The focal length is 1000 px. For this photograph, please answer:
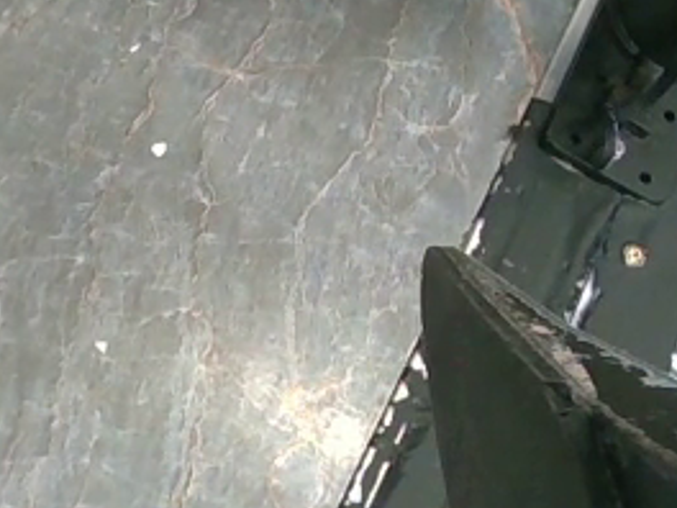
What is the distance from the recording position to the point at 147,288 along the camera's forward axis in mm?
454

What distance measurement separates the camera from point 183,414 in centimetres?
44.4

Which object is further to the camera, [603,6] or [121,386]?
[603,6]

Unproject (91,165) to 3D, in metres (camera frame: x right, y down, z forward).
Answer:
(-0.117, -0.041, 0.462)

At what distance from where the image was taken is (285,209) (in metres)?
0.481

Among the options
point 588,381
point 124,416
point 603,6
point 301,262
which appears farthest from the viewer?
point 603,6

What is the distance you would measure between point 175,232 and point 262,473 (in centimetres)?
11.4

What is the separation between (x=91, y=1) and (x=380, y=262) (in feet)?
0.635

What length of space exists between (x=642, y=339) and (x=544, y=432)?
426 mm

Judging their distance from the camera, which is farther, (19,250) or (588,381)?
(19,250)

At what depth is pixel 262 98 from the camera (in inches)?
19.42

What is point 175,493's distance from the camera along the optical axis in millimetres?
434

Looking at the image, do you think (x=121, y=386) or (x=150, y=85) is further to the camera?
(x=150, y=85)

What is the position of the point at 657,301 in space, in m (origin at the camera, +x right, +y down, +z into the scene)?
(0.153, 0.021, 0.512)

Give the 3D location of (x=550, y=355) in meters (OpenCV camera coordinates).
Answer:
(0.021, 0.010, 0.105)

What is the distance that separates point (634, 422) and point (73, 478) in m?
0.372

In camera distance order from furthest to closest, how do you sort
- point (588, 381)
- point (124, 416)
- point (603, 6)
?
point (603, 6) → point (124, 416) → point (588, 381)

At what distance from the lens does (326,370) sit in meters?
0.465

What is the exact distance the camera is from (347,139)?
0.498 metres

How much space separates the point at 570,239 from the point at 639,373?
16.40 inches

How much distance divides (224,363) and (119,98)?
0.448 feet

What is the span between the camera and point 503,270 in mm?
499

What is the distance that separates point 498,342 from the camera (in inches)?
4.38
